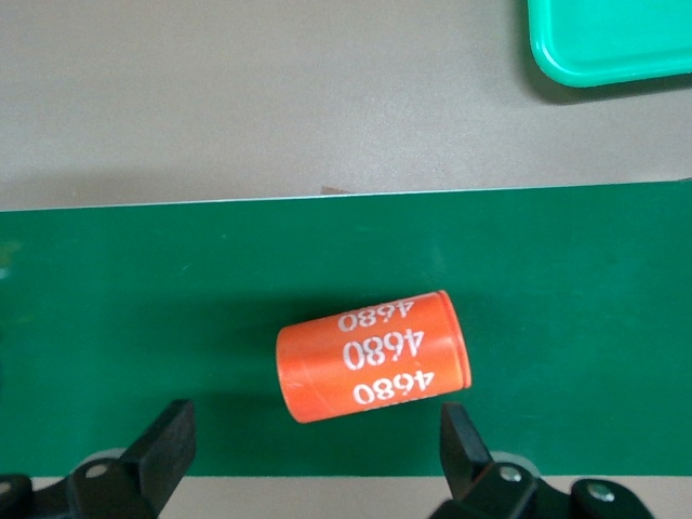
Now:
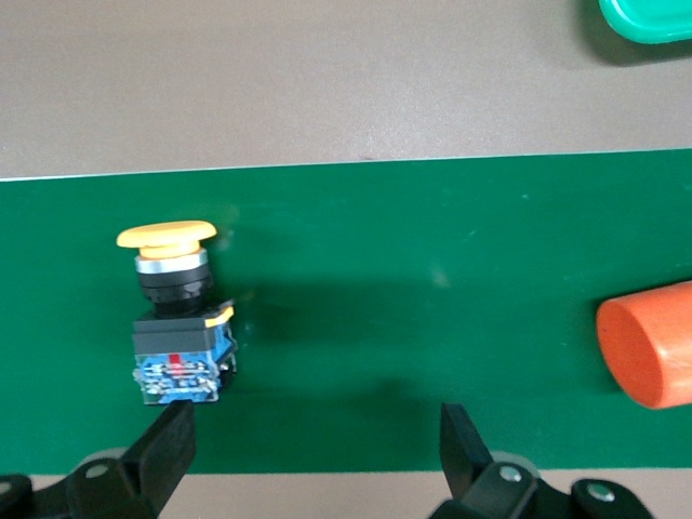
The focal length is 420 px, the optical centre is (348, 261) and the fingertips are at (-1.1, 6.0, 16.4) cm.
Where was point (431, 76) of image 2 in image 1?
[387, 113]
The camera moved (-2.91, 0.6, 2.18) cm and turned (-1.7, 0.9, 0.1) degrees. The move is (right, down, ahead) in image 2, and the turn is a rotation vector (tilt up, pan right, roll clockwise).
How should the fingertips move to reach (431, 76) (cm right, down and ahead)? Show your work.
Same point in image 1: (387, 113)
Lens distortion: small
With the camera's turn undone = (387, 113) rotated by (1.7, -0.9, -0.1) degrees = (380, 99)
Shift in x = 380 - 431 = -51 px
Pixels from centre = 380 - 348 = 32 px
Depth = (focal length * move right - pixels from centre * move ahead) / shift = (420 * (-2.91) - 32 * 2.18) / (-51) = (-1222.2 - 69.76) / (-51) = -1291.96 / (-51) = 25.3 cm
Right of the camera = (x - centre x) * depth / focal length = (431 - 348) * 25.3 / 420 = 5.0 cm
Down from the camera = (y - centre y) * depth / focal length = (76 - 261) * 25.3 / 420 = -11.1 cm
Offset = (right, down, depth) - fingertips = (5.0, -11.1, 25.3) - (-1.1, 6.0, 16.4) = (6.1, -17.1, 8.9) cm
Would the fingertips close on that exact spot? no
